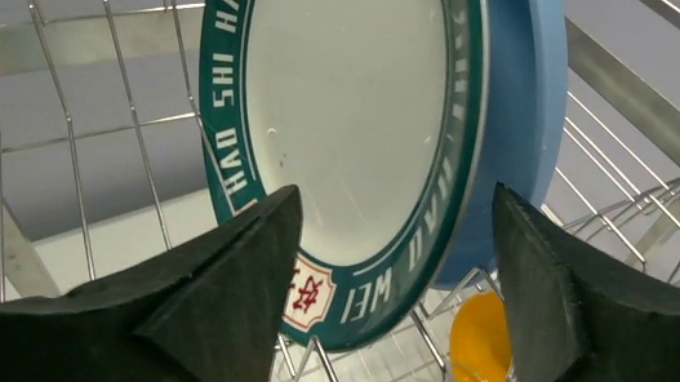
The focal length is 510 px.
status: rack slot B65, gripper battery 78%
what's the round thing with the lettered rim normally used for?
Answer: It's a plate, normally used for serving or eating food.
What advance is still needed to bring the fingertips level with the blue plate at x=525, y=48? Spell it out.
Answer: Twenty millimetres
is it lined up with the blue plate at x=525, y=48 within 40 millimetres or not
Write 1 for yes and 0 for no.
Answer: 0
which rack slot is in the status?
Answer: Slot B65
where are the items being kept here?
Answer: They're in a metal wire rack, like a dish drying rack.
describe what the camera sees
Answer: Two dark gripper fingers are around a white plate with a green lettered rim, which stands in a wire rack in front of a blue plate-like item, with something yellow lower down.
